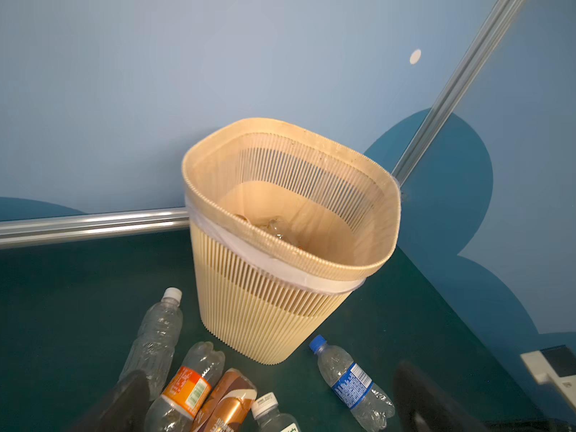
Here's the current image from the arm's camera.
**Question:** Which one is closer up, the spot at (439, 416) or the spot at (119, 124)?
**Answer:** The spot at (439, 416), I think.

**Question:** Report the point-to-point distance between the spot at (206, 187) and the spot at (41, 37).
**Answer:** I'd say 246 mm.

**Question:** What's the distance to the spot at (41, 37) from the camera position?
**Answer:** Somewhere near 275 mm.

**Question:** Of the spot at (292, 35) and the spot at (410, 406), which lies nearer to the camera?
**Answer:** The spot at (410, 406), it seems.

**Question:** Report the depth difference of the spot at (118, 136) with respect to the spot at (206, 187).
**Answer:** 67 mm farther.

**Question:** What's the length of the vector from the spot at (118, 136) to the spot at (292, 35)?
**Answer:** They're about 316 mm apart.

